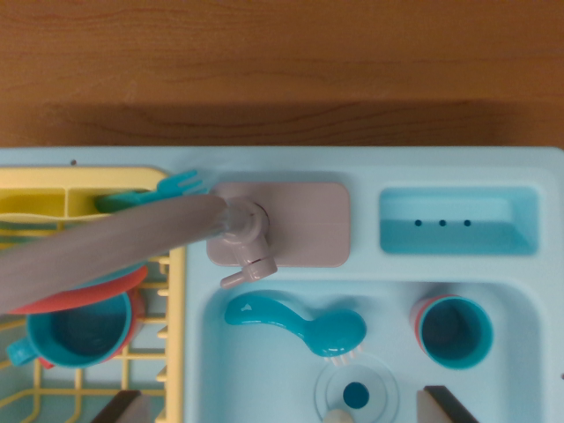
Which one is less deep in the scene, the spot at <137, 174> or the spot at <524, 101>?
Answer: spot at <137, 174>
What depth does the camera see the brown wooden counter located at <282, 62> at? (in mm) Roughly is fine. Number only. It may not be in the frame, in which case answer N/A.
Answer: 436
Does the spot at <24, 139> appear deeper in the image than the teal dish brush? (Y/N)
It may not be in the frame, in which case answer N/A.
Answer: Y
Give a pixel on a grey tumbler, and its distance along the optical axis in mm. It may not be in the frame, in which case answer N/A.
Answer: N/A
Locate a round drain and estimate the distance from the camera (mm). It may not be in the frame, in which case answer N/A.
Answer: <355, 395>, 379 mm
Taking depth into account, what's the distance between the light blue plastic toy sink located at <290, 176> and the spot at <150, 209>? (in mm) Roughly is fine. Number only. It may not be in the frame, in which case answer N/A.
Answer: 162
